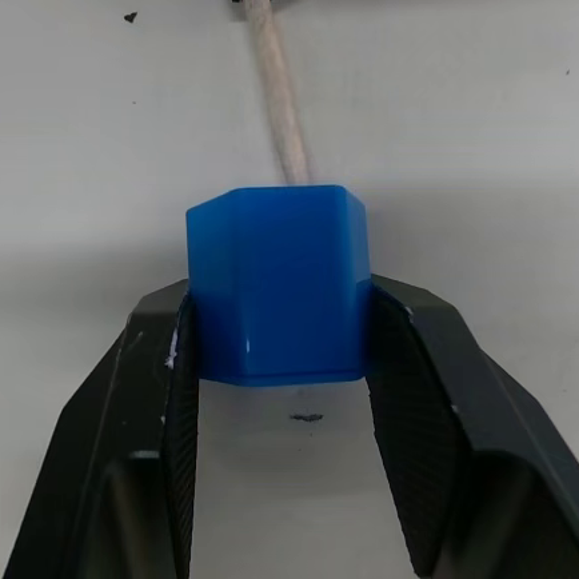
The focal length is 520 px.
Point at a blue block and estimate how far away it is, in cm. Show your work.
Location: (276, 283)
Edge pixels: (275, 187), (284, 384)
Apparent size = √((284 - 275)² + (384 - 187)²) = 197 px
Physical size ≈ 3.0 cm
Depth = focal length · physical size / apparent size = 520 · 3.0 / 197 = 7.9 cm
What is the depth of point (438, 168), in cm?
10.1
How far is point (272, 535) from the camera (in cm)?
7.7
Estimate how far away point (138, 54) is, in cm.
10.5
